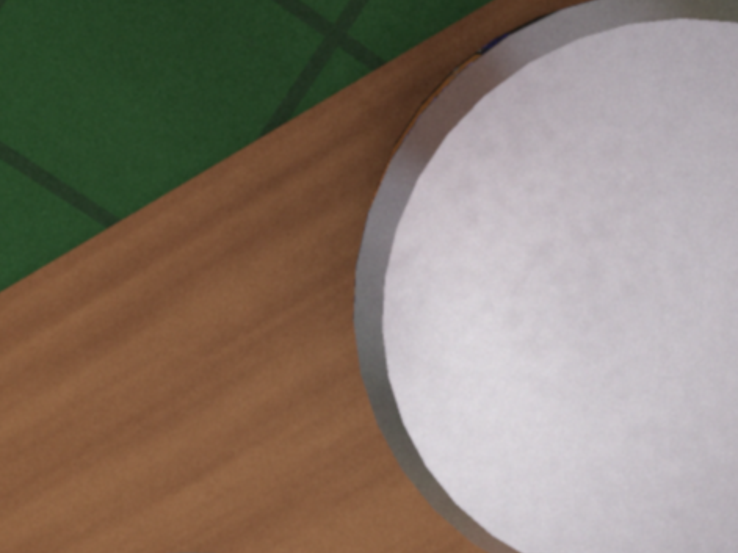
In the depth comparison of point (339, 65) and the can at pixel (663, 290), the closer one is the can at pixel (663, 290).
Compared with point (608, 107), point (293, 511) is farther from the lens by 2in.
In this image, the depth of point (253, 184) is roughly 7in.
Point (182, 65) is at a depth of 7in.
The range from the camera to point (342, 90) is 6in.
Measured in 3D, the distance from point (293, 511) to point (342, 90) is 3in.
